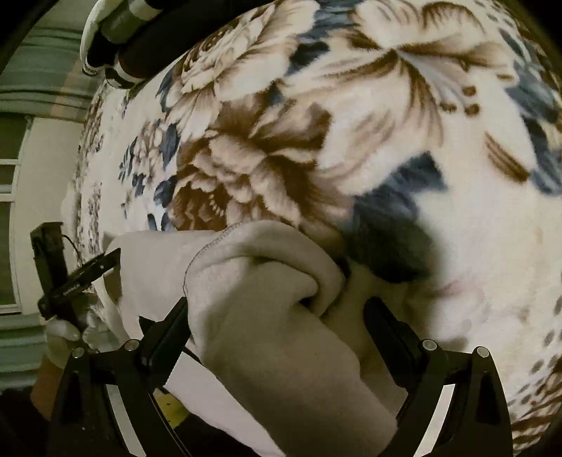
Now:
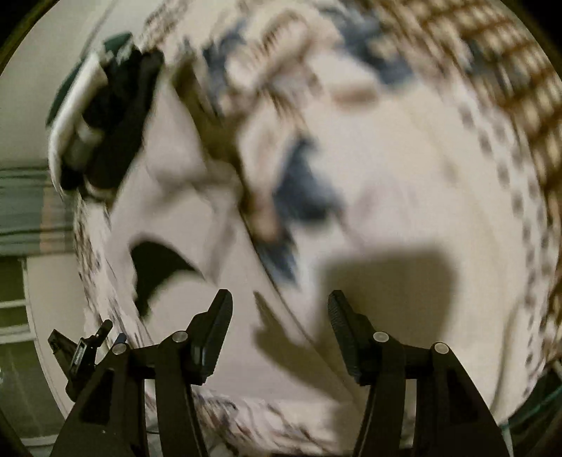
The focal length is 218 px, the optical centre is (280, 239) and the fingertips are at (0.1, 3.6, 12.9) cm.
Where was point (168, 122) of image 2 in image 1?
[244, 20]
